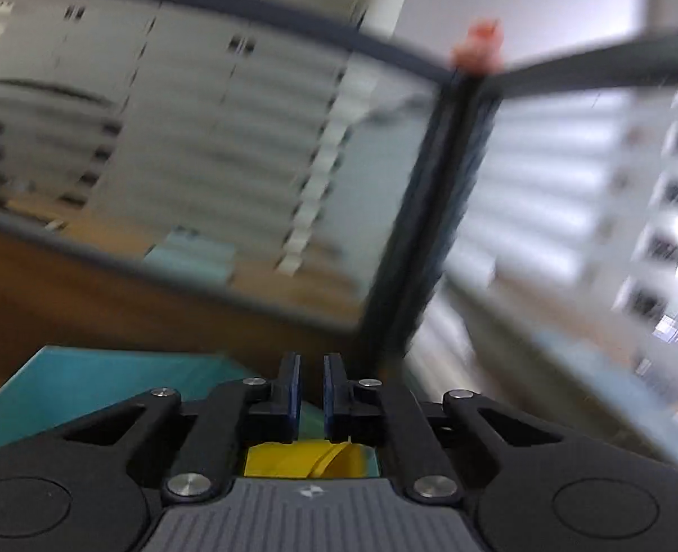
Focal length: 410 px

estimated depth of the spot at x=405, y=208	321 mm
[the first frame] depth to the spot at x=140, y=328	319 mm
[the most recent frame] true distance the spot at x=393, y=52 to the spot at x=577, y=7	1253 mm
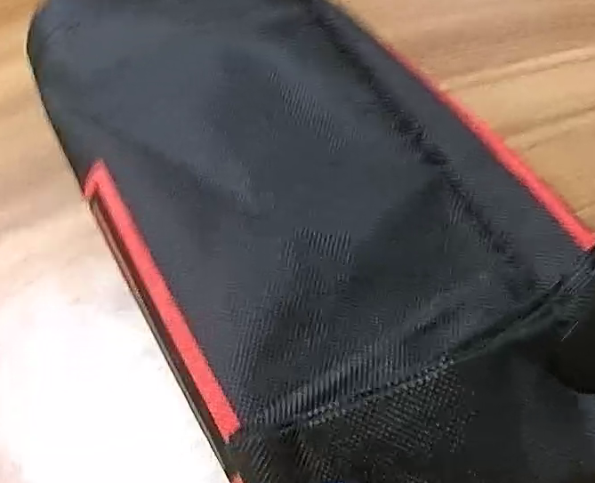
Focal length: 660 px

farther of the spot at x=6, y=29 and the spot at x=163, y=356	the spot at x=6, y=29
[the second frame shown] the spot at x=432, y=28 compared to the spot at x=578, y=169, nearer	the spot at x=578, y=169
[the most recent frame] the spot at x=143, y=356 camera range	213 mm
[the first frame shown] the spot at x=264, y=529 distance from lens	50 mm
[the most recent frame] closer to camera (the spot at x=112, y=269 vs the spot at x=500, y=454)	the spot at x=500, y=454
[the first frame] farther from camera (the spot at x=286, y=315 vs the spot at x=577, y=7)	the spot at x=577, y=7
